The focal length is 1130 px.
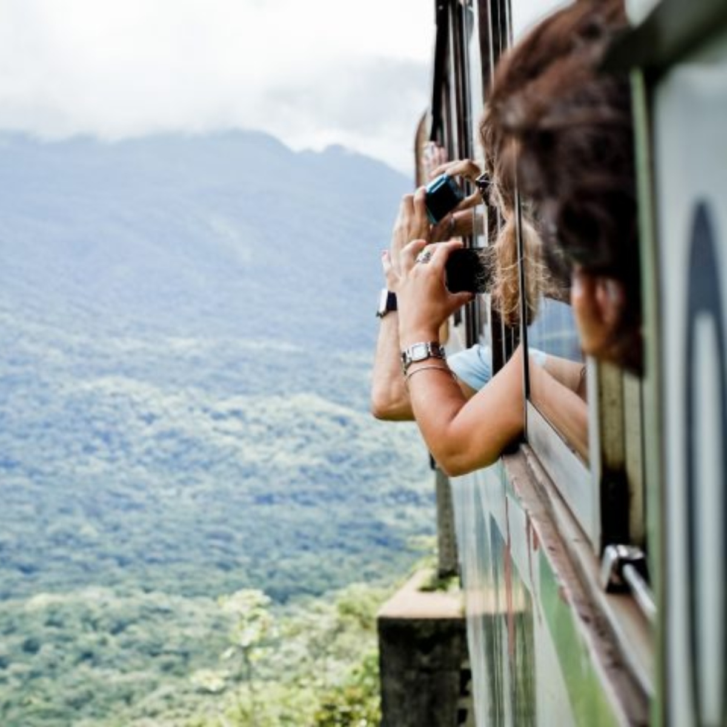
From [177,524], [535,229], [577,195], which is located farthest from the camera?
[177,524]

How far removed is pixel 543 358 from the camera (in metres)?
1.71

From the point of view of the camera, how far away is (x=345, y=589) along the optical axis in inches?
926

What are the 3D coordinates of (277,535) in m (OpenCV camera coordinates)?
(-3.59, 7.18, 47.19)

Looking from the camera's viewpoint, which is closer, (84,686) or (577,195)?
(577,195)

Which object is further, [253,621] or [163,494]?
[163,494]

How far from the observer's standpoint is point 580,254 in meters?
0.88

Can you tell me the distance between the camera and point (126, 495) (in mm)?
52188

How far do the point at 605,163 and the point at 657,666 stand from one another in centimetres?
34

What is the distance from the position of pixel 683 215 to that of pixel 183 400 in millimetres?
61635

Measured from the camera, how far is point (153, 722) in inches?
843

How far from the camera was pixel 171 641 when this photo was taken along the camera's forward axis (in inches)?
1276

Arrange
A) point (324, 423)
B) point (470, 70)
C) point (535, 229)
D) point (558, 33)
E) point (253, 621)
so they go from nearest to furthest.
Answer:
point (558, 33)
point (535, 229)
point (470, 70)
point (253, 621)
point (324, 423)

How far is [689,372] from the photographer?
2.16 feet

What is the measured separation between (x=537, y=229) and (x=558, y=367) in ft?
0.66

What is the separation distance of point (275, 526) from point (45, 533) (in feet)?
31.5

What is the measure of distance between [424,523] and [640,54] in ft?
161

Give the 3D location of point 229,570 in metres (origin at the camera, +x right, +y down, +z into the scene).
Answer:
(-5.06, 7.80, 42.56)

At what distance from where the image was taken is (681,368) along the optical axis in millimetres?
666

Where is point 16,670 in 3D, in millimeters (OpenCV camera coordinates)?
(-8742, 7749, 28438)

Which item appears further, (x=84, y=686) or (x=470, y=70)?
(x=84, y=686)

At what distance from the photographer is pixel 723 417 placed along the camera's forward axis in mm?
618

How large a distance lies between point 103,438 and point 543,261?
56.3 meters
